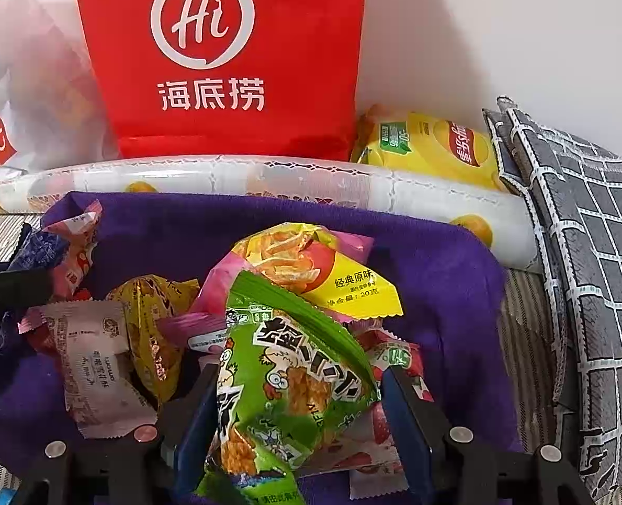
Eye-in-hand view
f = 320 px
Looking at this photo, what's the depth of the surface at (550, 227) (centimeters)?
16.5 centimetres

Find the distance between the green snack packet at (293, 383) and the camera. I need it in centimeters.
8.8 centimetres

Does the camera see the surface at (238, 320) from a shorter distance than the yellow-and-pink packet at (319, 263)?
yep

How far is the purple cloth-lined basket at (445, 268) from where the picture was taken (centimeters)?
19.3 centimetres

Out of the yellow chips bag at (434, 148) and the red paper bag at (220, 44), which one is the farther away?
the yellow chips bag

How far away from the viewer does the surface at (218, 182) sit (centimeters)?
21.7 centimetres

